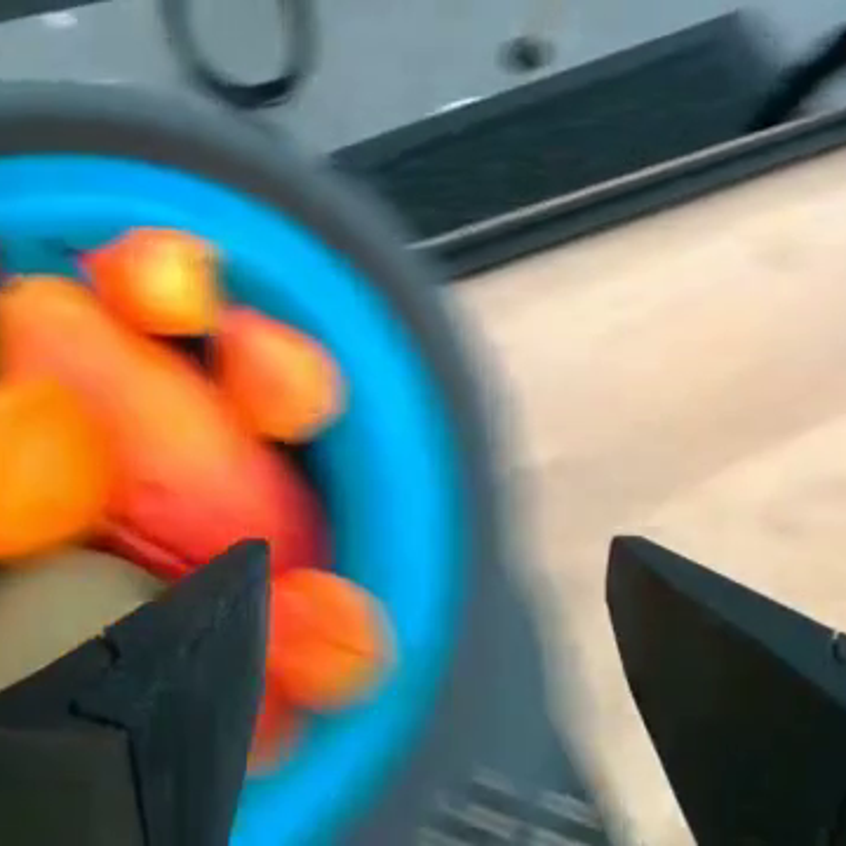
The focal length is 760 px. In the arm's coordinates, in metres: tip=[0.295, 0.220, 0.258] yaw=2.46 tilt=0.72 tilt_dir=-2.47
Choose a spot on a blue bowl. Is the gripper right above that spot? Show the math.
Blue bowl: pixel (419, 506)
Going straight down, the gripper lands at: (356, 615)
Error right in the image ~ 0.016 m
Error up in the image ~ 0.027 m
Image right, in the arm's axes = (cos(yaw), sin(yaw)) = (cos(2.46), sin(2.46)) = (-0.777, 0.630)
Image up, in the arm's axes = (-sin(yaw), cos(yaw)) = (-0.630, -0.777)
Move = error right * image right + error up * image up = 0.016 * (-0.777, 0.630) + 0.027 * (-0.630, -0.777) = (-0.029, -0.011) m
Goal = tip + move = (0.295, 0.220) + (-0.029, -0.011) = (0.266, 0.209) m
Distance to move = sqrt((-0.029)**2 + (-0.011)**2) = 0.031 m
Lined up (within 0.02 m)? 0.031 >= 0.02, so no
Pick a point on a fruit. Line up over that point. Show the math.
Fruit: pixel (55, 471)
Going straight down, the gripper lands at: (356, 615)
Error right in the image ~ -0.067 m
Error up in the image ~ 0.027 m
Image right, in the arm's axes = (cos(yaw), sin(yaw)) = (cos(2.46), sin(2.46)) = (-0.777, 0.630)
Image up, in the arm's axes = (-sin(yaw), cos(yaw)) = (-0.630, -0.777)
Move = error right * image right + error up * image up = -0.067 * (-0.777, 0.630) + 0.027 * (-0.630, -0.777) = (0.035, -0.063) m
Goal = tip + move = (0.295, 0.220) + (0.035, -0.063) = (0.330, 0.157) m
Distance to move = sqrt(0.035**2 + (-0.063)**2) = 0.072 m
Lined up before the move (within 0.02 m)? 0.072 >= 0.02, so no
